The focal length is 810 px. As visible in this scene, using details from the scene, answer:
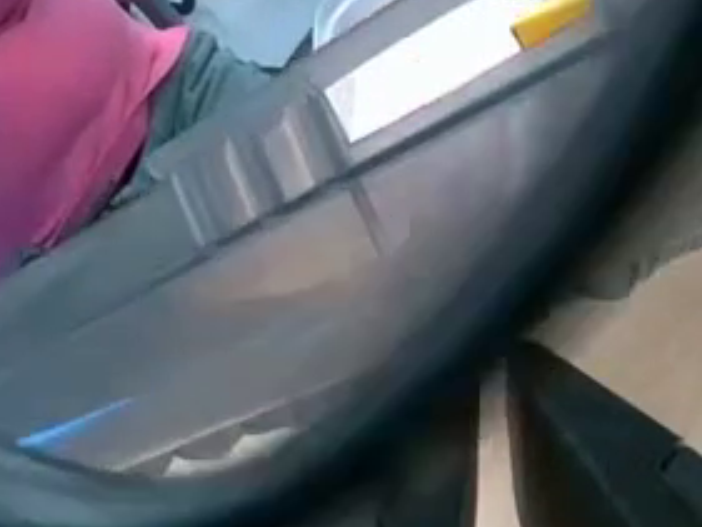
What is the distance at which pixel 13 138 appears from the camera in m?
0.710

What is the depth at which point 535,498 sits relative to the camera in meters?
0.094

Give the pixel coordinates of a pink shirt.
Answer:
(61, 103)

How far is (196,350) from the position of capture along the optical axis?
13.1 centimetres

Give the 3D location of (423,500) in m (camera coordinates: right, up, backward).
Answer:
(0.006, -0.019, -0.065)

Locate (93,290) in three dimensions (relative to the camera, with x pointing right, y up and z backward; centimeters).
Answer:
(-4.1, -0.4, -13.4)

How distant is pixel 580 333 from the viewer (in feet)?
0.713

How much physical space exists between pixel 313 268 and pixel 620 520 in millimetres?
65

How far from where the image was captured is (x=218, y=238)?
0.126m

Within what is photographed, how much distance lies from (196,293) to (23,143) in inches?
25.46

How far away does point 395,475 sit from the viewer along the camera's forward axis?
70 mm

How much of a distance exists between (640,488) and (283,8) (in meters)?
2.526

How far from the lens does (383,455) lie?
0.244 ft

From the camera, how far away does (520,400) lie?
3.77 inches

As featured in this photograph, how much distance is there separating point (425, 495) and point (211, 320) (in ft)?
0.228
